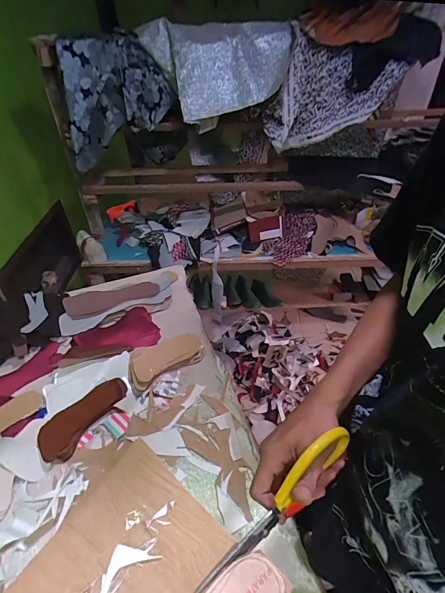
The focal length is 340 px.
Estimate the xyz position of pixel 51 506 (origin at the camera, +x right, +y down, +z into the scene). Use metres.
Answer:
(-0.303, 0.373, 0.607)

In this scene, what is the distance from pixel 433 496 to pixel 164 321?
743 millimetres

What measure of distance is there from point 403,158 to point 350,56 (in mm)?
524

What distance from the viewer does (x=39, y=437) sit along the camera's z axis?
673mm

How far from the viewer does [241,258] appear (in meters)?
1.356

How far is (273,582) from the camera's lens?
305 mm

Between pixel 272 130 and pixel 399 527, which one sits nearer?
pixel 399 527

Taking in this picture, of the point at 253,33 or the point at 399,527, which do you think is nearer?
the point at 399,527

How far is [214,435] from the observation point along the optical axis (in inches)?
27.45

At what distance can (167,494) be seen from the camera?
0.364 metres

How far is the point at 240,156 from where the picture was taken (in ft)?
4.337

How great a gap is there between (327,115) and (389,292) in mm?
837

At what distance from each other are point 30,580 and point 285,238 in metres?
1.249

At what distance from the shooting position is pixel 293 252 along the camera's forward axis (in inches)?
52.69

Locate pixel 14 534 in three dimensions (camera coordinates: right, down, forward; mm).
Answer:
(-352, 403, 578)

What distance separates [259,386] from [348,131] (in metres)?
1.152

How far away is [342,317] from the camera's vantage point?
1965 millimetres

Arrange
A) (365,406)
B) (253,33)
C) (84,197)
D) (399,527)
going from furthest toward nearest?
(84,197) > (253,33) > (365,406) > (399,527)

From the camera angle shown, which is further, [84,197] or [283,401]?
[283,401]

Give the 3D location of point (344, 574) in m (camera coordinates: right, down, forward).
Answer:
(0.155, 0.352, 0.431)

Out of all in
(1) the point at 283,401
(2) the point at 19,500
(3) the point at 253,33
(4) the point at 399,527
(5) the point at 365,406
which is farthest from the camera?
(1) the point at 283,401

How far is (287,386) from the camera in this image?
1.632m

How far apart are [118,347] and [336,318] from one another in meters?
1.464
